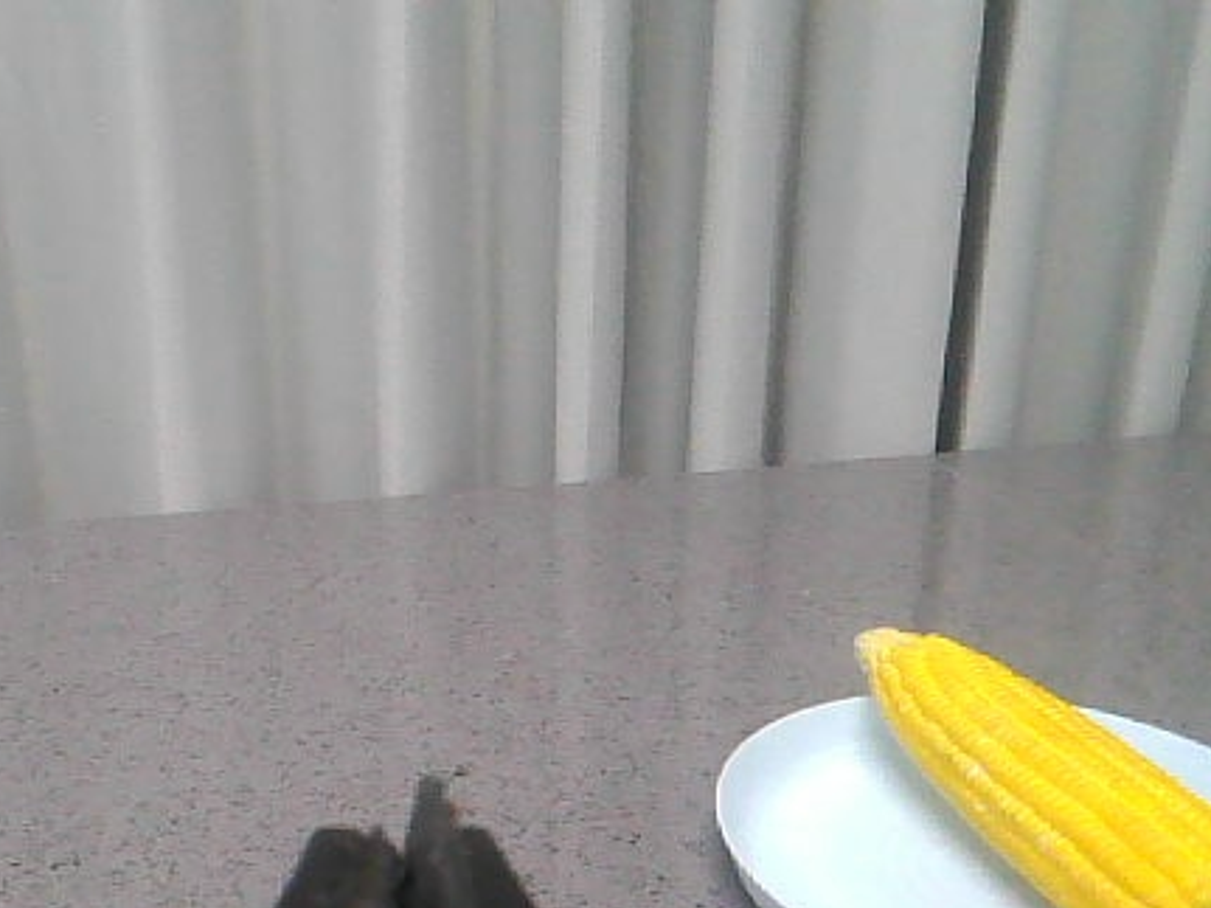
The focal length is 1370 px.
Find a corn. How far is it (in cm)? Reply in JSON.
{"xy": [1156, 878], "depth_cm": 37.1}
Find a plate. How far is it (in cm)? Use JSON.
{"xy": [858, 858], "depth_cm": 44.6}
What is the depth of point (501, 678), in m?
0.586
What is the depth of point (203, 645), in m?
0.628
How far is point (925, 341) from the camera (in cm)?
84.2
